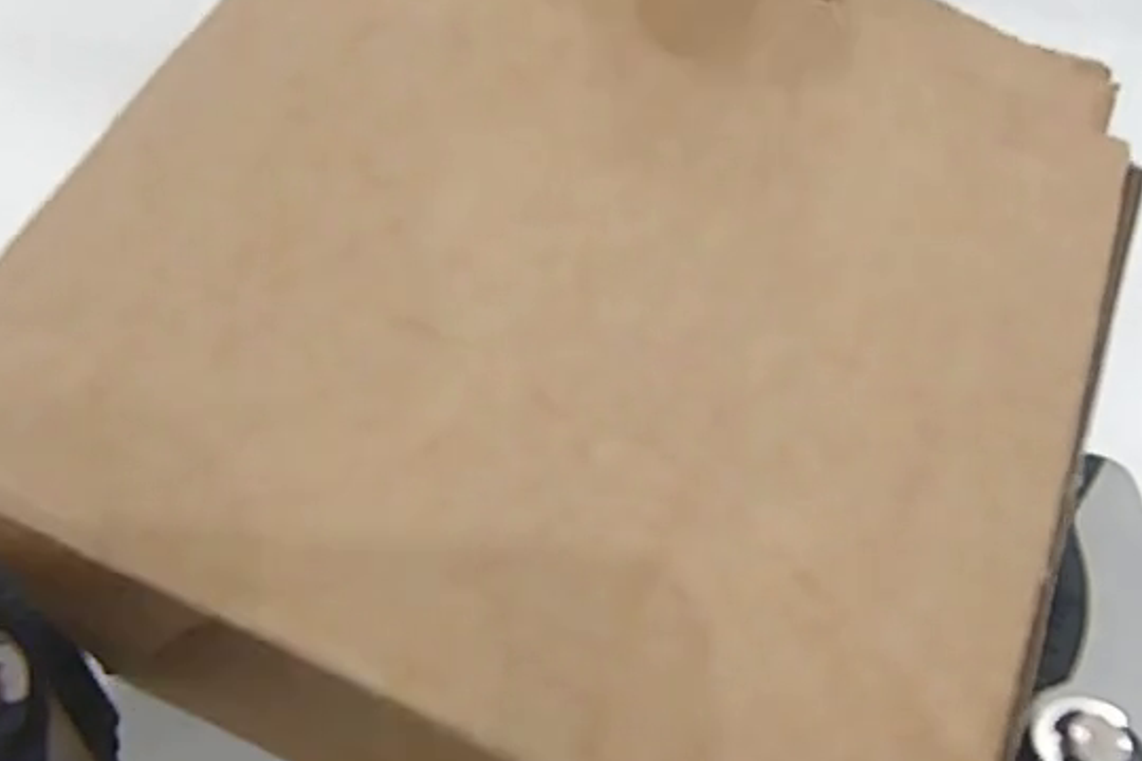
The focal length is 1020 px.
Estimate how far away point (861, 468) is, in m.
0.08
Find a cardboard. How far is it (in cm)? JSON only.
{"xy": [548, 377], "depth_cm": 7.9}
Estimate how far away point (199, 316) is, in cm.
7.6
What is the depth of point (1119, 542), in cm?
10.2
